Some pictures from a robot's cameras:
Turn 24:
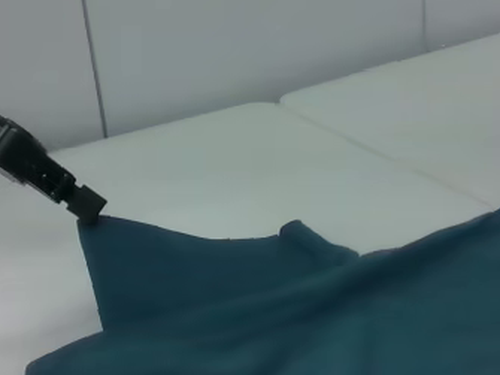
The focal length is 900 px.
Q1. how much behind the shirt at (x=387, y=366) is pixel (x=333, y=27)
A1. approximately 48.1 centimetres

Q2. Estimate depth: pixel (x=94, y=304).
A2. approximately 59.0 centimetres

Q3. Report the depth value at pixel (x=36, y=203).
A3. approximately 74.7 centimetres

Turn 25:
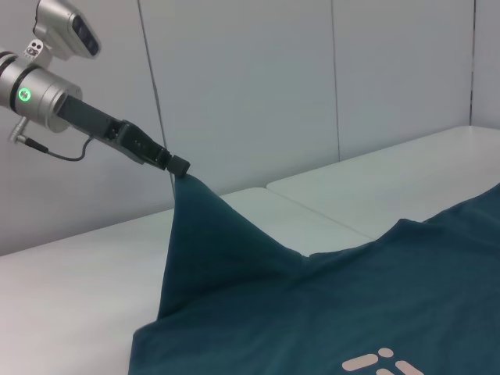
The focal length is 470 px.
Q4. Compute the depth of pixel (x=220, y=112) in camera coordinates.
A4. approximately 89.7 centimetres

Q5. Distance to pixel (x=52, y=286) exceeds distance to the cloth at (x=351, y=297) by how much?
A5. approximately 11.7 centimetres

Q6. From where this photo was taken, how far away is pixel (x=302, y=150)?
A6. approximately 101.0 centimetres

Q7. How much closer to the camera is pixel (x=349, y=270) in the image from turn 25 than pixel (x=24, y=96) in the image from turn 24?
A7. 25.6 centimetres

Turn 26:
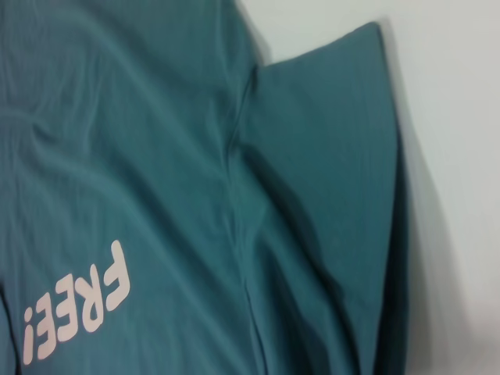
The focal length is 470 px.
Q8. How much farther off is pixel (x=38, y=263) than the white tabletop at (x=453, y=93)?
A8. approximately 23.9 centimetres

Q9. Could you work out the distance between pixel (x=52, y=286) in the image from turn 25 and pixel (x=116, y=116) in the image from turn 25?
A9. approximately 30.5 centimetres

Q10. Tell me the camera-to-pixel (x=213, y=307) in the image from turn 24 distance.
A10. approximately 55.5 centimetres

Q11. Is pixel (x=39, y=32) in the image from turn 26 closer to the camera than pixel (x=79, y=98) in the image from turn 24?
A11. yes

